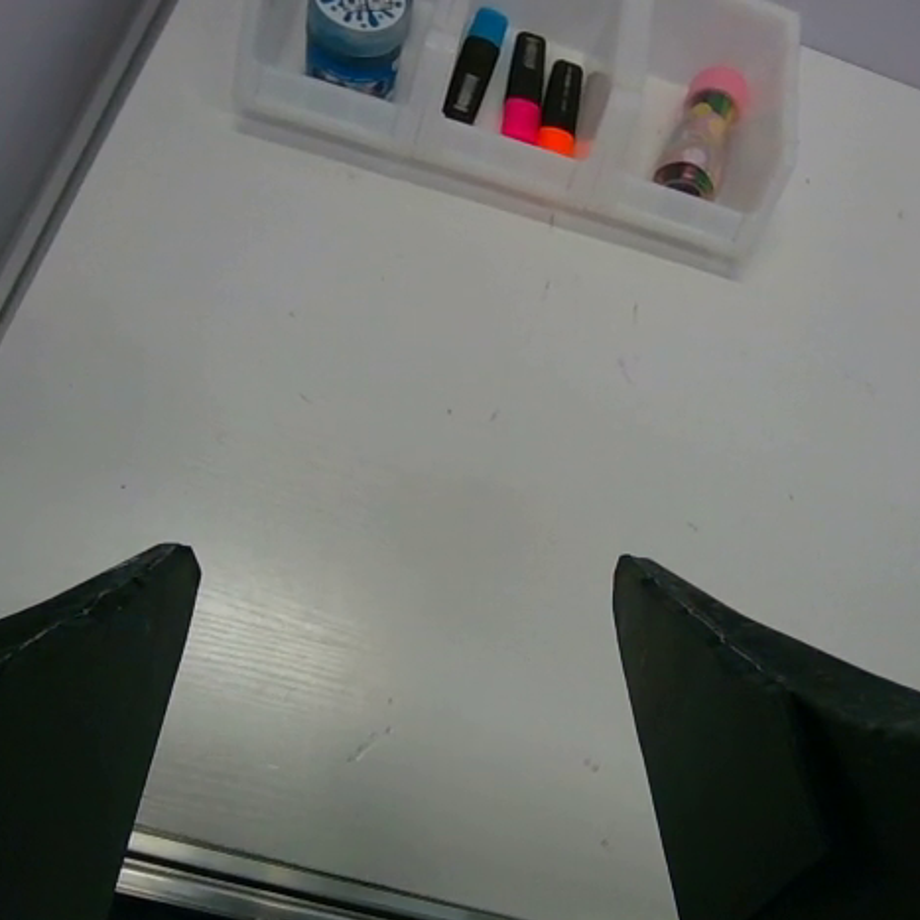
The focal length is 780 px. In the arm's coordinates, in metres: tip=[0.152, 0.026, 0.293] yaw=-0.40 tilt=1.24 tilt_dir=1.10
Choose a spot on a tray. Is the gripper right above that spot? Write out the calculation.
Tray: at (509, 174)
Going straight down, the gripper lands at: (314, 692)
Offset right in the picture ≈ 0.105 m
Offset up in the picture ≈ 0.331 m
Picture right, in the arm's axes = (cos(yaw), sin(yaw)) = (cos(-0.40), sin(-0.40)) = (0.921, -0.389)
Picture up, in the arm's axes = (-sin(yaw), cos(yaw)) = (0.389, 0.921)
Move = offset right * picture right + offset up * picture up = 0.105 * (0.921, -0.389) + 0.331 * (0.389, 0.921) = (0.225, 0.264) m
Goal = tip + move = (0.152, 0.026) + (0.225, 0.264) = (0.377, 0.290) m
Length of the move = sqrt(0.225^2 + 0.264^2) = 0.347 m
Lined up (within 0.02 m)? 0.347 >= 0.02, so no
